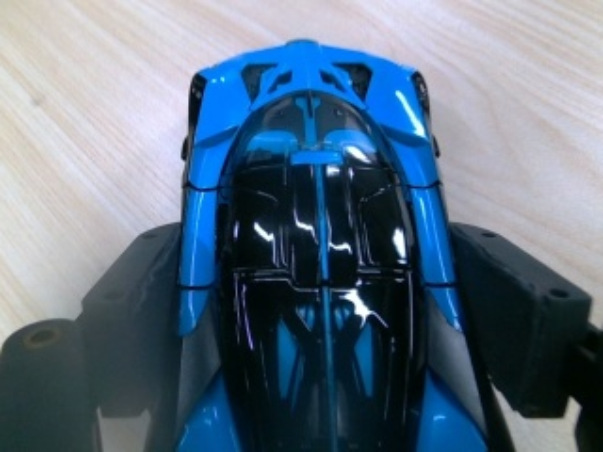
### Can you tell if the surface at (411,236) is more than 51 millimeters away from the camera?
Yes.

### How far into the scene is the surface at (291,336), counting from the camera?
6.8 centimeters.

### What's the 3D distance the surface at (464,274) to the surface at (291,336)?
3.6 centimeters.

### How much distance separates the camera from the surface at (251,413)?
6.6 centimeters.

